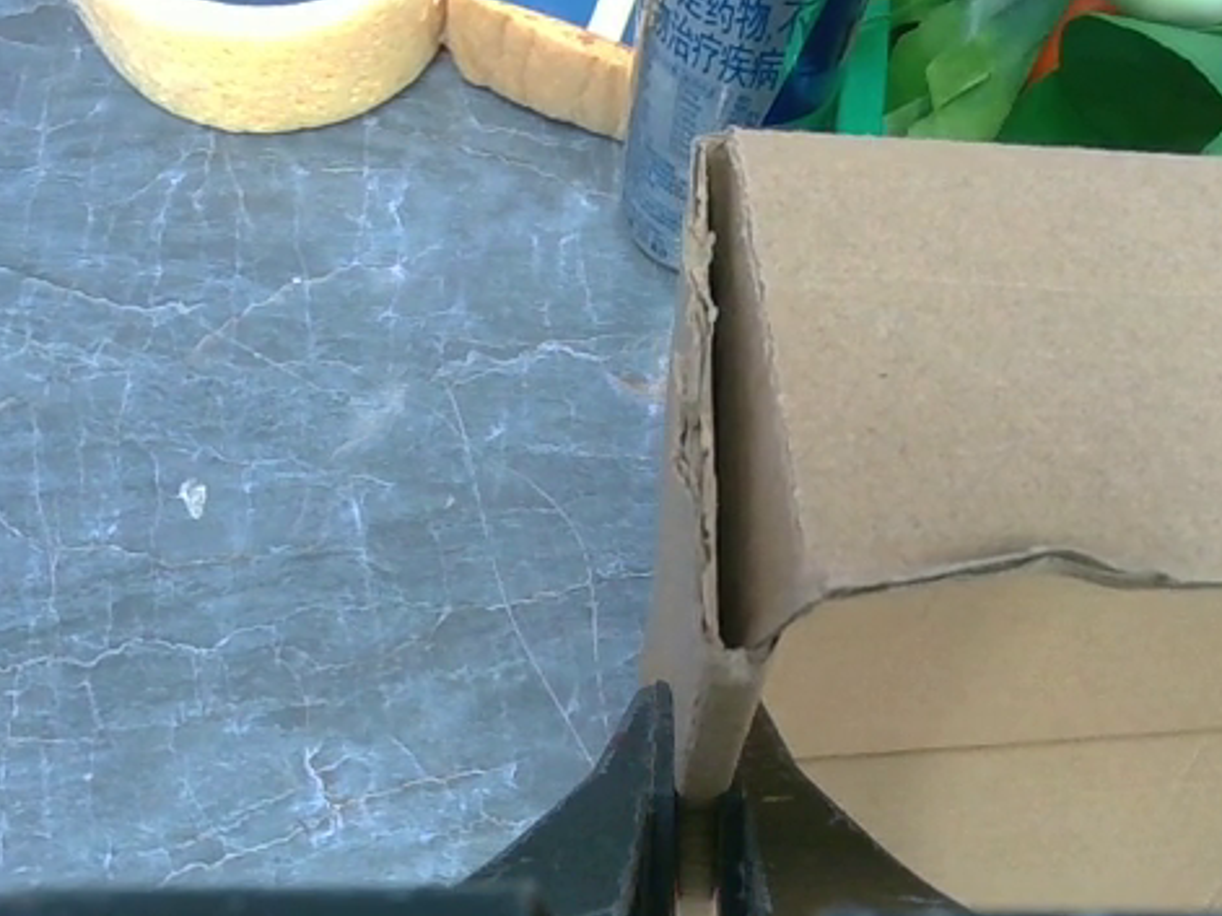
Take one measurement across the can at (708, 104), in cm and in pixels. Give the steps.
Physical size ≈ 4.8 cm
Edge pixels: (635, 97), (828, 118)
Apparent size = √((828 − 635)² + (118 − 97)²) = 194 px
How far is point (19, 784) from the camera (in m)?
0.23
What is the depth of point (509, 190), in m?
0.31
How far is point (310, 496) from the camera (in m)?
0.27
